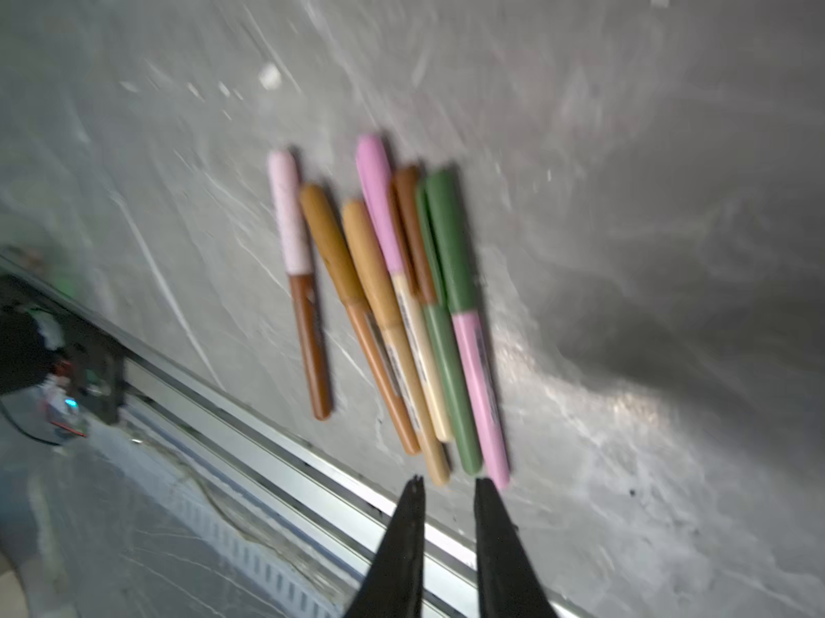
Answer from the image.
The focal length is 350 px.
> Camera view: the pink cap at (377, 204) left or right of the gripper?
Left
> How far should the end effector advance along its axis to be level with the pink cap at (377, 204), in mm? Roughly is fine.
96 mm
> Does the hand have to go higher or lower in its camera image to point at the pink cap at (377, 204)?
Up
